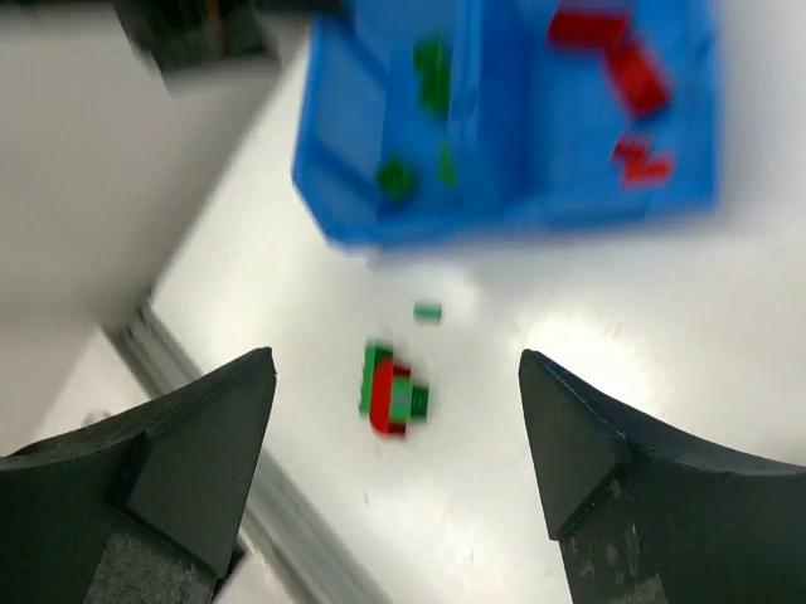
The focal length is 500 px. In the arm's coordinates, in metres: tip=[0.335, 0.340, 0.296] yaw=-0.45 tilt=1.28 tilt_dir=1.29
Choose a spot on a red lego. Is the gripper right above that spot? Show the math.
Red lego: pixel (586, 30)
Spot straight below the gripper: (579, 435)
Offset right in the picture ~ 0.052 m
Offset up in the picture ~ 0.323 m
Picture right, in the arm's axes = (cos(yaw), sin(yaw)) = (cos(-0.45), sin(-0.45)) = (0.900, -0.435)
Picture up, in the arm's axes = (-sin(yaw), cos(yaw)) = (0.435, 0.900)
Move = offset right * picture right + offset up * picture up = 0.052 * (0.900, -0.435) + 0.323 * (0.435, 0.900) = (0.187, 0.268) m
Target = tip + move = (0.335, 0.340) + (0.187, 0.268) = (0.522, 0.608) m
Length of the move = sqrt(0.187**2 + 0.268**2) = 0.327 m
Lined up (within 0.02 m)? 0.327 >= 0.02, so no
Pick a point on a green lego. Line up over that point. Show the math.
Green lego: pixel (396, 176)
Spot straight below the gripper: (579, 435)
Offset right in the picture ~ -0.132 m
Offset up in the picture ~ 0.237 m
Picture right, in the arm's axes = (cos(yaw), sin(yaw)) = (cos(-0.45), sin(-0.45)) = (0.900, -0.435)
Picture up, in the arm's axes = (-sin(yaw), cos(yaw)) = (0.435, 0.900)
Move = offset right * picture right + offset up * picture up = -0.132 * (0.900, -0.435) + 0.237 * (0.435, 0.900) = (-0.016, 0.271) m
Target = tip + move = (0.335, 0.340) + (-0.016, 0.271) = (0.319, 0.611) m
Length of the move = sqrt((-0.016)**2 + 0.271**2) = 0.271 m
Lined up already (within 0.02 m)? 0.271 >= 0.02, so no
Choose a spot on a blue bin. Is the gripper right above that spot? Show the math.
Blue bin: pixel (535, 122)
Spot straight below the gripper: (579, 435)
Offset right in the picture ~ -0.003 m
Offset up in the picture ~ 0.265 m
Picture right, in the arm's axes = (cos(yaw), sin(yaw)) = (cos(-0.45), sin(-0.45)) = (0.900, -0.435)
Picture up, in the arm's axes = (-sin(yaw), cos(yaw)) = (0.435, 0.900)
Move = offset right * picture right + offset up * picture up = -0.003 * (0.900, -0.435) + 0.265 * (0.435, 0.900) = (0.113, 0.240) m
Target = tip + move = (0.335, 0.340) + (0.113, 0.240) = (0.448, 0.580) m
Length of the move = sqrt(0.113**2 + 0.240**2) = 0.265 m
Lined up (within 0.02 m)? 0.265 >= 0.02, so no
